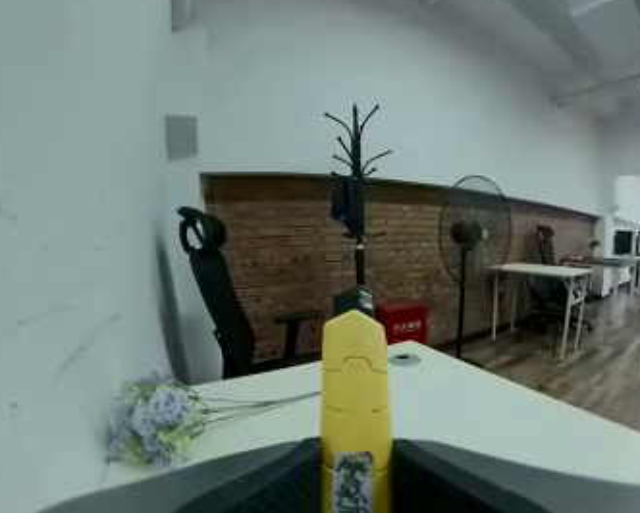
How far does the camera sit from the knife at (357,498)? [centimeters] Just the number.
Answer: 7.9
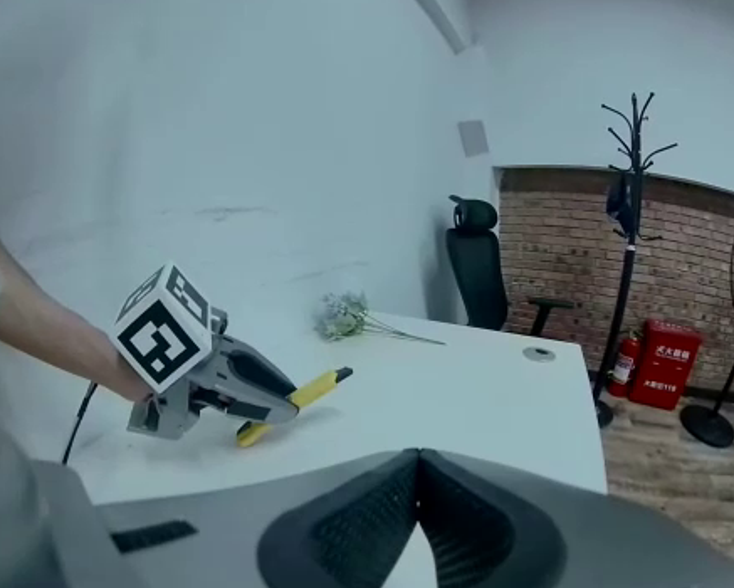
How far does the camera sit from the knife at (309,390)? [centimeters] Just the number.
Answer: 28.8
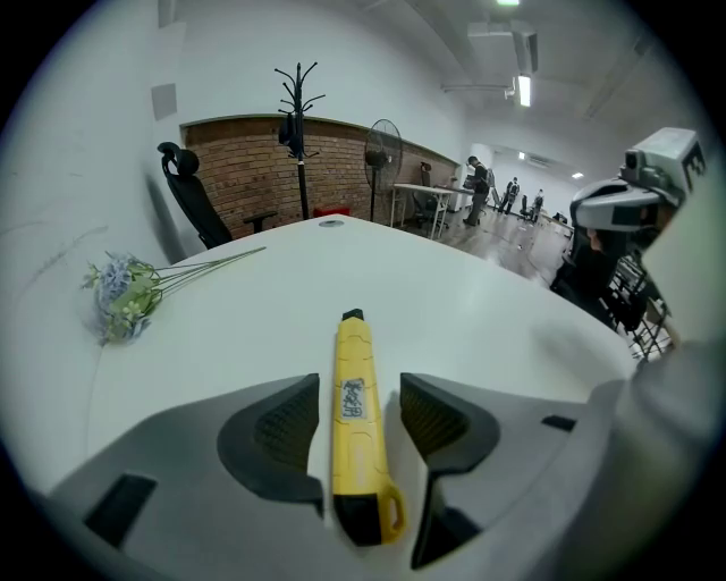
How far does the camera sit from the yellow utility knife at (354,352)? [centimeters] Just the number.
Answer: 11.2
